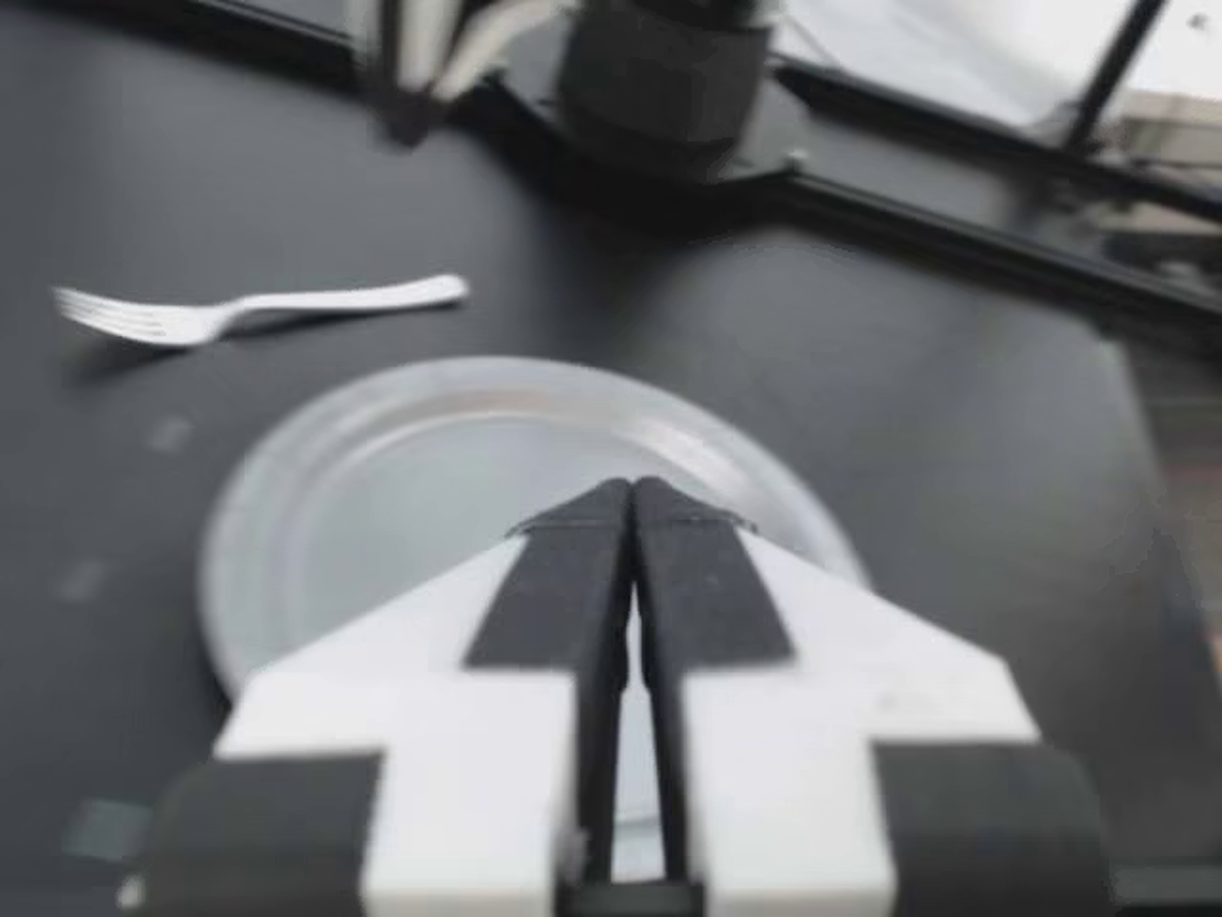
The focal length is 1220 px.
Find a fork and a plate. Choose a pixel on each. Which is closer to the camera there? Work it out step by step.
Fork: pixel (251, 308), depth ~ 54.7 cm
Plate: pixel (251, 554), depth ~ 43.8 cm
Comparison: 43.8 < 54.7
Answer: plate
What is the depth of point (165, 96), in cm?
66.3
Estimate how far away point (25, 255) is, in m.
0.540
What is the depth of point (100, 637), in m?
0.411
